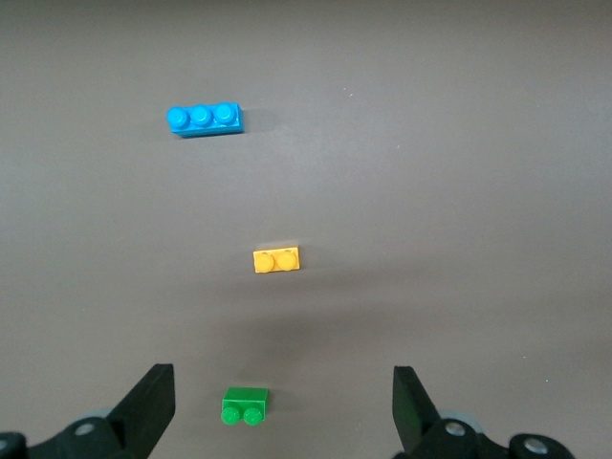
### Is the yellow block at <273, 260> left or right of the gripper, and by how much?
From here, 4.0 cm left.

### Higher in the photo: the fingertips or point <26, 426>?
In the photo, the fingertips appear higher than point <26, 426>.

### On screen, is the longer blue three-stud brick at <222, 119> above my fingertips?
Yes.

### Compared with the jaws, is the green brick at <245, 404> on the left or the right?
The answer is left.

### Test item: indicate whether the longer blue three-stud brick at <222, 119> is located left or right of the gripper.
Left, I think.

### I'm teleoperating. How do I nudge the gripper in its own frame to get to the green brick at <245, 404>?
The gripper should go 8.3 cm left, 21.7 cm down and 35.4 cm forward.

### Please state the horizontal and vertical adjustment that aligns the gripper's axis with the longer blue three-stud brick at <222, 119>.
It's 10.5 cm left and 18.5 cm up.

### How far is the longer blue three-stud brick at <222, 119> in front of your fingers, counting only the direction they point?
Still 34.3 cm.

